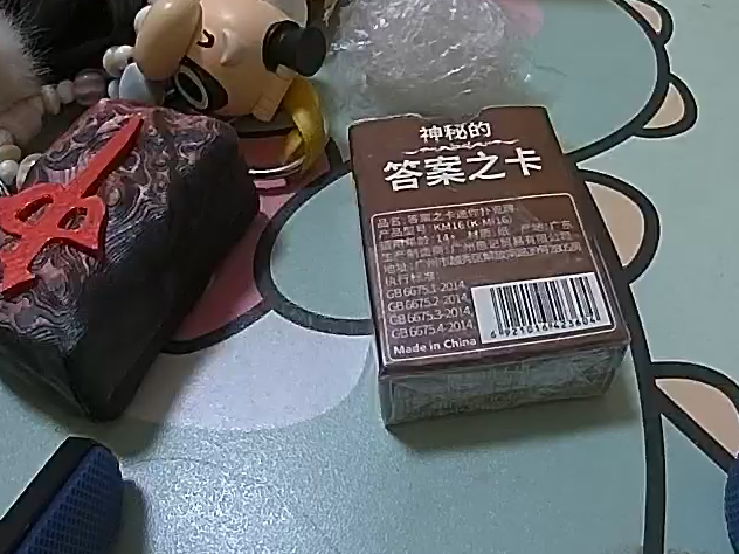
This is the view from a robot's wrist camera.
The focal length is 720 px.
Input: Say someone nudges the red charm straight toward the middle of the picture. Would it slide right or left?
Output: Right
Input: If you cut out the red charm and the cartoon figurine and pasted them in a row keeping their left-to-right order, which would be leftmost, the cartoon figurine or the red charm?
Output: The red charm
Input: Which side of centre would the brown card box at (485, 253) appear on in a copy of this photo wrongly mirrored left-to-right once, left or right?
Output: Left
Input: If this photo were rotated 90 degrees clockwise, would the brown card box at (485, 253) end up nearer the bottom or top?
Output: Bottom
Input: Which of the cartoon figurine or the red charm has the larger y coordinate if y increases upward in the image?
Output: The cartoon figurine
